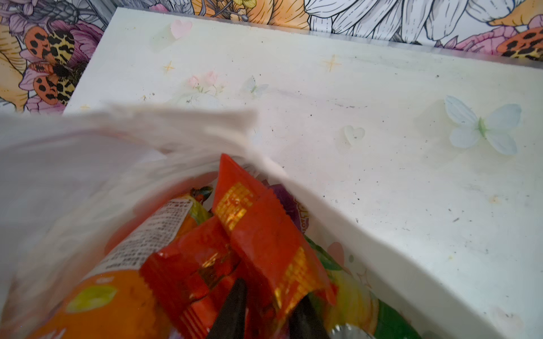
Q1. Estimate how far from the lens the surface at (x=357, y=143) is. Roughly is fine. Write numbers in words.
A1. Thirty-one centimetres.

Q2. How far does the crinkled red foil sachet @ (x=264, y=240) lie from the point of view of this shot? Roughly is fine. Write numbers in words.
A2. Eight centimetres.

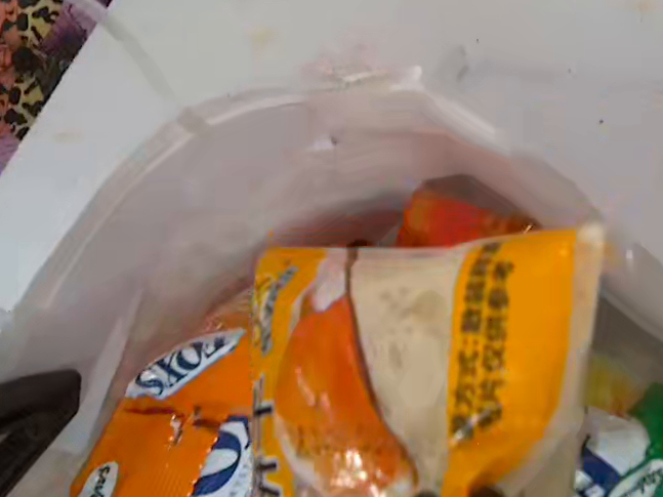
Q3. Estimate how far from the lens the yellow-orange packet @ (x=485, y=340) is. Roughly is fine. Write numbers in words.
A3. Ten centimetres.

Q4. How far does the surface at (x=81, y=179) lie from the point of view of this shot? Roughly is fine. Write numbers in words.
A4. Sixty-four centimetres.

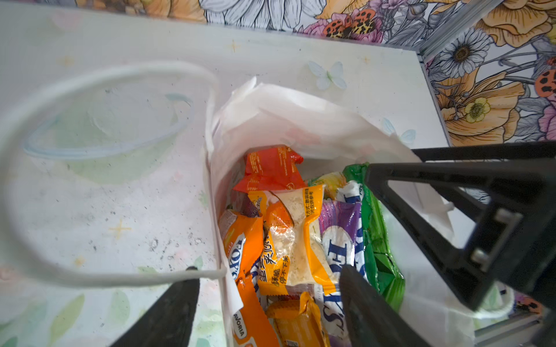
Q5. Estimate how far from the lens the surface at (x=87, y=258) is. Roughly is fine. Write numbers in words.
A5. Thirty centimetres.

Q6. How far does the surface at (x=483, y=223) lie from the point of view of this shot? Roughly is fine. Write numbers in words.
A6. Nine centimetres.

